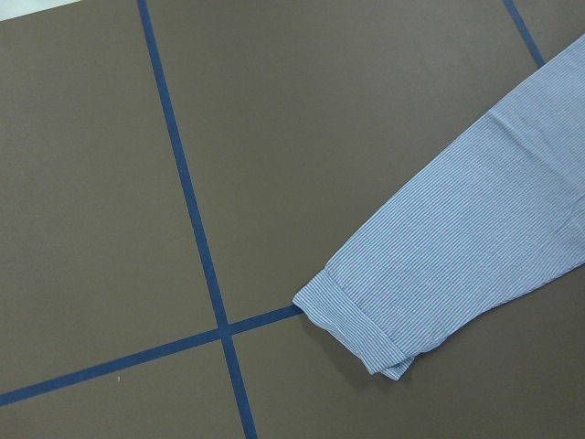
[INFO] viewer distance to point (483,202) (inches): 16.5
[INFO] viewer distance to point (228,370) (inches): 14.9
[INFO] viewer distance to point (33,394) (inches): 14.7
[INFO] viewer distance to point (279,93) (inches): 17.7
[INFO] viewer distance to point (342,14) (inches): 18.7
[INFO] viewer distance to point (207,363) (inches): 15.0
